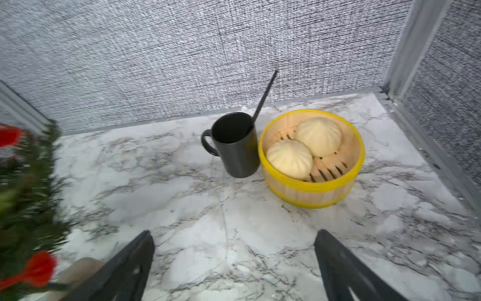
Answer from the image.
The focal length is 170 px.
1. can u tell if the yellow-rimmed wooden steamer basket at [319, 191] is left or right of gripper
right
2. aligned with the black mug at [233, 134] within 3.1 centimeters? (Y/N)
N
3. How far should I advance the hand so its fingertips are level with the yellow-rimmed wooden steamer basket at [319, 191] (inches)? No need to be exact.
5 inches
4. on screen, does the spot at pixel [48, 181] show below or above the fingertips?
above
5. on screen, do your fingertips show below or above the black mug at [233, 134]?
below
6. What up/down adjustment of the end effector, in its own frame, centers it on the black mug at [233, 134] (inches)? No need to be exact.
down: 2 inches
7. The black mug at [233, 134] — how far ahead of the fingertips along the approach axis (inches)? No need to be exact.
10 inches
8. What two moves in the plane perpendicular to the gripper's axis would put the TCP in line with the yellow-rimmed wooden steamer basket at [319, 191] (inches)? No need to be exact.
right: 5 inches, down: 3 inches
